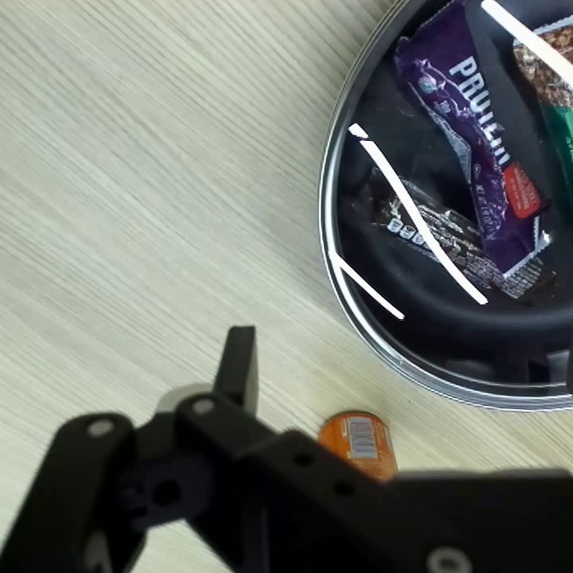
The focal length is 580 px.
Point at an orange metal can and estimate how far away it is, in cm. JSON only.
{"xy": [353, 432], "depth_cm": 41.8}
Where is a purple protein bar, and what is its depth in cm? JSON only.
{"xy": [438, 74], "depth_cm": 29.3}
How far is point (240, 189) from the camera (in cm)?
35.0
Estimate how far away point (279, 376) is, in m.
0.420
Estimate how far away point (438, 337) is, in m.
0.375
